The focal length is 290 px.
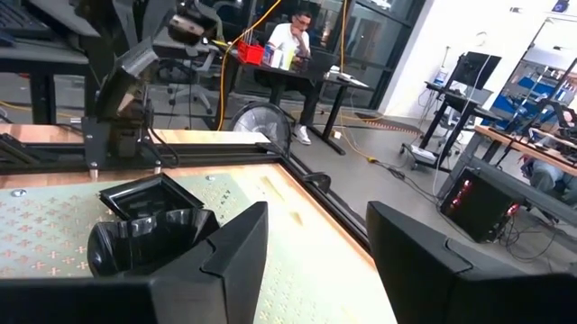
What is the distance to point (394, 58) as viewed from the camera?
5352mm

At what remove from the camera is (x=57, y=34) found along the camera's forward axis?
2.872ft

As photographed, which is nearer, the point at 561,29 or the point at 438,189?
the point at 438,189

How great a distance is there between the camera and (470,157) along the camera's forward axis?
285.3 centimetres

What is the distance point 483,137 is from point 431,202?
33.07 inches

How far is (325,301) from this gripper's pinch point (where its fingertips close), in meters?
0.164

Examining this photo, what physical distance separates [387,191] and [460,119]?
135.8 cm

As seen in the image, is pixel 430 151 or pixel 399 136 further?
pixel 399 136

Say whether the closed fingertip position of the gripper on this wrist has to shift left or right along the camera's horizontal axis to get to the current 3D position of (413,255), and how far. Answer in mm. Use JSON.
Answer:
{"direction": "right", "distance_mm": 19}

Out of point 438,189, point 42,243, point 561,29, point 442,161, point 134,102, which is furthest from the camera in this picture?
point 561,29

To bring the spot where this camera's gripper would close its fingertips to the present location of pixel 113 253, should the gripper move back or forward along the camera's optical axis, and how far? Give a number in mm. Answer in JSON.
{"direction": "forward", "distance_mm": 96}

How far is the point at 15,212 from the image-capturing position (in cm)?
22.5

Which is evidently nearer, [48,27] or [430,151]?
[48,27]

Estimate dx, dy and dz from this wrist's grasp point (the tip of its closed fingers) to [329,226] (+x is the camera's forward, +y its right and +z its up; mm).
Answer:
(490, 62, -113)

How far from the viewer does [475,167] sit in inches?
108.22

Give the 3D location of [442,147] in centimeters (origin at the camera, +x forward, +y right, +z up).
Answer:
(380.2, 193.4, 19.6)

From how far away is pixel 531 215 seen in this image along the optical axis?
2.820 meters

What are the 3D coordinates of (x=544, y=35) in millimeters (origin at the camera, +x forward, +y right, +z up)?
(4538, 3917, 1987)

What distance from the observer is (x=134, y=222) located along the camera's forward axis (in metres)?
0.217

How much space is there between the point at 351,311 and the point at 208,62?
3208mm

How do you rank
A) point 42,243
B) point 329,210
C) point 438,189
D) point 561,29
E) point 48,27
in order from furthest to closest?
point 561,29, point 438,189, point 48,27, point 329,210, point 42,243

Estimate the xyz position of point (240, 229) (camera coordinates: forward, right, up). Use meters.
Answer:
(0.080, -0.015, -0.019)

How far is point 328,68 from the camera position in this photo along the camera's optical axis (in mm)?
2966

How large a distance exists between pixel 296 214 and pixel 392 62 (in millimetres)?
5465

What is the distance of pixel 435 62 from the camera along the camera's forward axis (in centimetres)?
520.9

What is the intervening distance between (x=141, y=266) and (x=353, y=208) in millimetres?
2312

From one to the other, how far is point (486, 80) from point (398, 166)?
1.317 metres
